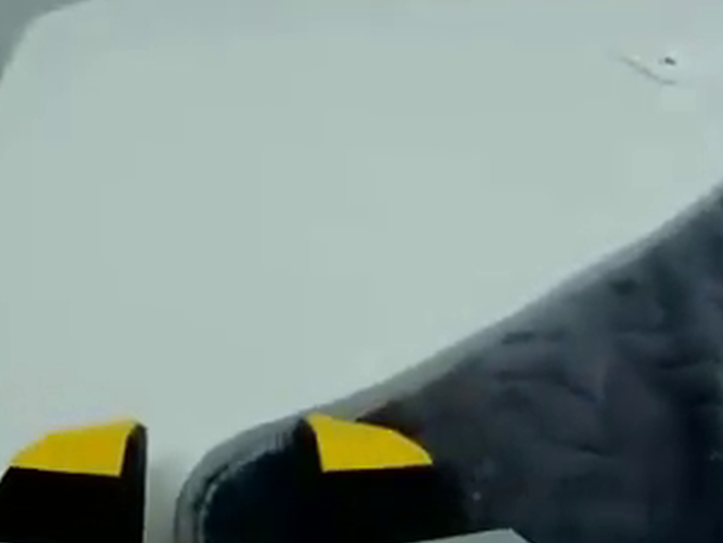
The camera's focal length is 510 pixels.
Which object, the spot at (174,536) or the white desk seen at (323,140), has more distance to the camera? white desk seen at (323,140)
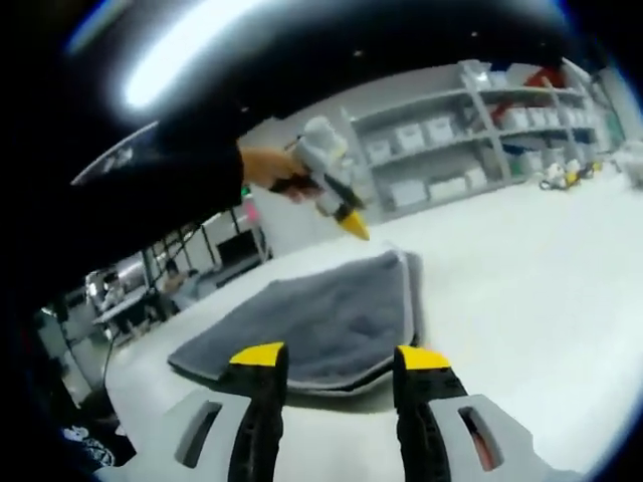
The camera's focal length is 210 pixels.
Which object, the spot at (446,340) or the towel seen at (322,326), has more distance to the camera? towel seen at (322,326)
